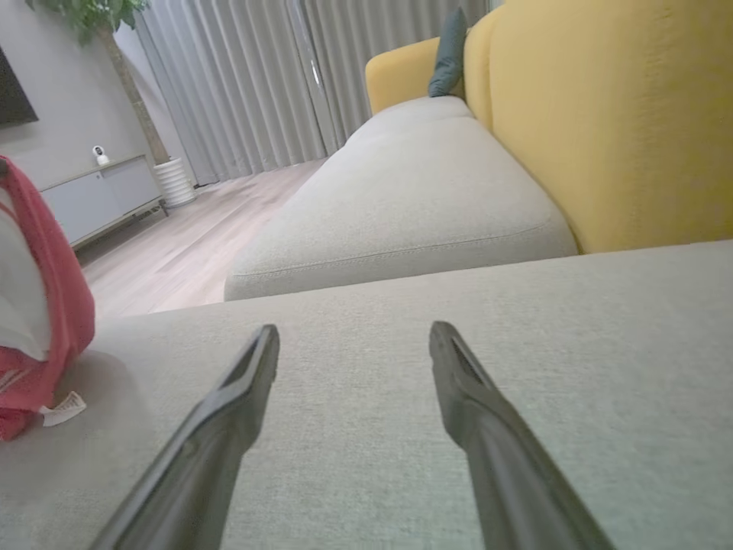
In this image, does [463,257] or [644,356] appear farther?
[463,257]

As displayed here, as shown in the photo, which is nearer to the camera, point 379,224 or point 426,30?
point 379,224

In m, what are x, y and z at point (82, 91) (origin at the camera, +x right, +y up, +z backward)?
(-2.116, 1.376, -2.761)

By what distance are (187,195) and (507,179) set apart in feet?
10.617

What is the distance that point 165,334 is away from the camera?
38.3 centimetres

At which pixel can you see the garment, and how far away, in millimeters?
[35, 306], 255 millimeters

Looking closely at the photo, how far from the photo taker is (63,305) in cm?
27.6

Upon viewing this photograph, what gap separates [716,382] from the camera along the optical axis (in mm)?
189

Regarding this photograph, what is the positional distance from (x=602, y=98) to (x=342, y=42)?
3401 millimetres

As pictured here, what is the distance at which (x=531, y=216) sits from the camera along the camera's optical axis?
1.799 feet

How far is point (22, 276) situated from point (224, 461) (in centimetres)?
28.0

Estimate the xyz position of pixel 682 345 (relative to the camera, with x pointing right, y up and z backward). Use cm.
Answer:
(18.0, -4.0, -21.6)

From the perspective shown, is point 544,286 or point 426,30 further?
point 426,30

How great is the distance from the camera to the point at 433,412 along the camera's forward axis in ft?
0.680

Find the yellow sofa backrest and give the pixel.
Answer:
(660, 114)

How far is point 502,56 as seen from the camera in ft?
3.539

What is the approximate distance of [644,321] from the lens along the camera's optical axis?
24.2cm

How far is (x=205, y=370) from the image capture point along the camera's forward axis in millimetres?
295

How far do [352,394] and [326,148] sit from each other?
12.237ft

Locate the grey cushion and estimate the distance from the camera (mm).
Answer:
[393,367], 248 mm
